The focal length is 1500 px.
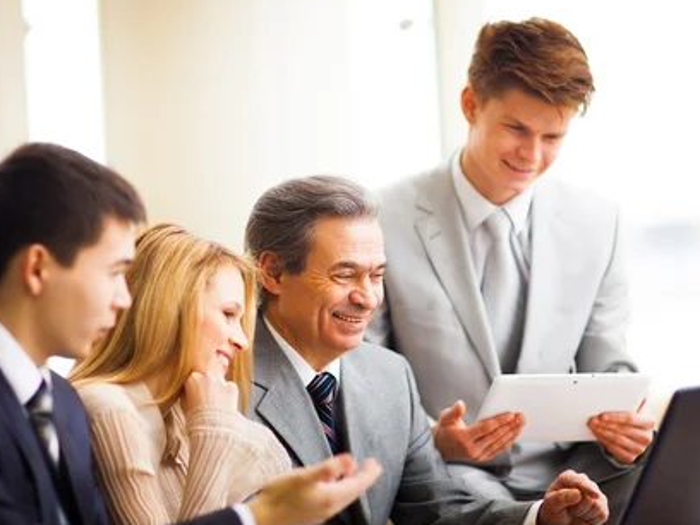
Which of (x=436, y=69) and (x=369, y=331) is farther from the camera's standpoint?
(x=436, y=69)

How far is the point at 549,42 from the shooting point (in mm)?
3658

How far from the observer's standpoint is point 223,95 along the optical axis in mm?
4668

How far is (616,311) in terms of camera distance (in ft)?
12.9

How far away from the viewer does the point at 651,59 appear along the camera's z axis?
17.2ft

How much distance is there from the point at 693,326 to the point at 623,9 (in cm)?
115

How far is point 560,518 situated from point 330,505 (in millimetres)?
931

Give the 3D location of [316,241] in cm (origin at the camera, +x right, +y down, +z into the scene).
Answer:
(-7, -4, 294)

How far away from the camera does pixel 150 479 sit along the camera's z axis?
2.27 meters

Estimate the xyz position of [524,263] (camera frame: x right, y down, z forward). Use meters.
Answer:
(0.45, 0.00, 3.86)

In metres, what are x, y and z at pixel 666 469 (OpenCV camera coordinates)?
(0.46, 0.30, 2.19)

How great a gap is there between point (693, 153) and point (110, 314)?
376 cm

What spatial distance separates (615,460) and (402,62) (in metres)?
2.02

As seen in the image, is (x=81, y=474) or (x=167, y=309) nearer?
(x=81, y=474)

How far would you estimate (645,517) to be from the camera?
2205mm

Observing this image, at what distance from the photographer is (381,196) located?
387cm

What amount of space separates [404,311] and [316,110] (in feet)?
4.23

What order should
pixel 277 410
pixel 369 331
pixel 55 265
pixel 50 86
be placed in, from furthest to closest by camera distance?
pixel 50 86 > pixel 369 331 > pixel 277 410 > pixel 55 265

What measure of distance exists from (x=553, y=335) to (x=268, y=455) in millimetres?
1344

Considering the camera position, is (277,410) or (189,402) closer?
(189,402)

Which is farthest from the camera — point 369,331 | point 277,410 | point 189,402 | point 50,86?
point 50,86

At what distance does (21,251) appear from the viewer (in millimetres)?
1819

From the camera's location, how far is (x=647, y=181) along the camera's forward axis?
5.29 metres
